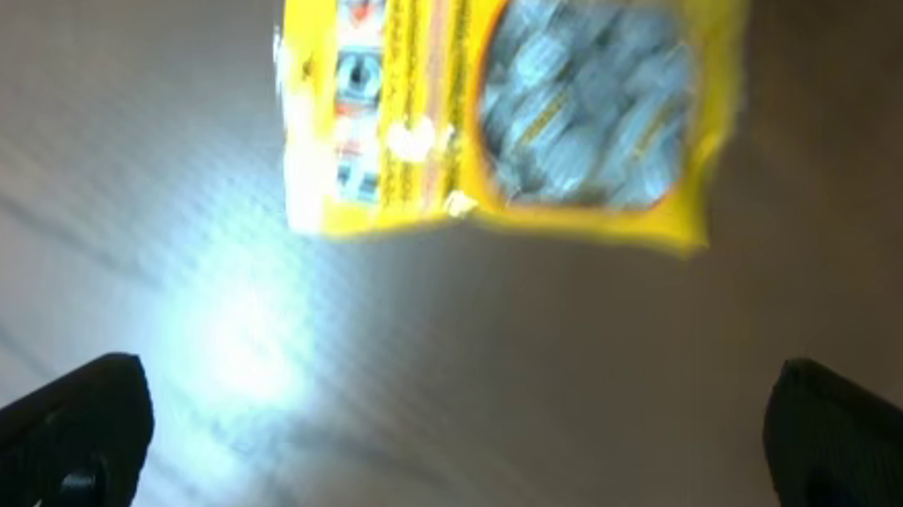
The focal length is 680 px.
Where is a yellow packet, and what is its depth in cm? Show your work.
Location: (510, 90)
Endpoints: (278, 72), (736, 107)
Span in pixels = √((736 - 278)² + (107 - 72)²) = 459 px
Real span ≈ 17.4 cm
Depth = focal length × real span / span in pixels = 680 × 17.4 / 459 = 25.8 cm
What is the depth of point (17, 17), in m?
0.266
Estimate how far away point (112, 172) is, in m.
0.275
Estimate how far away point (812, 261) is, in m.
0.267
